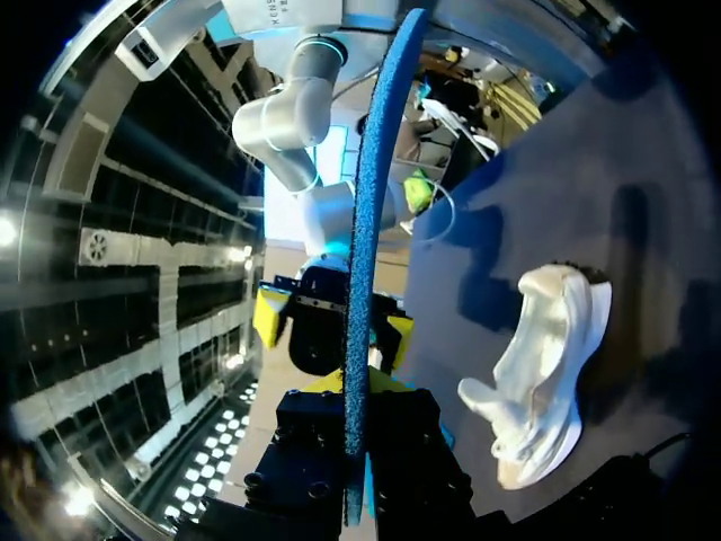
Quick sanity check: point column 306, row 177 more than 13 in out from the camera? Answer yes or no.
yes
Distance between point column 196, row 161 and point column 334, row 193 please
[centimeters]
Close to 527.7 cm.
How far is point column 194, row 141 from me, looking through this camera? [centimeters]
I'd say 342.5 cm.
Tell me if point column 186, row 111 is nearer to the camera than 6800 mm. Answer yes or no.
yes
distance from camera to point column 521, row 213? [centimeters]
Roughly 34.6 cm from the viewpoint.
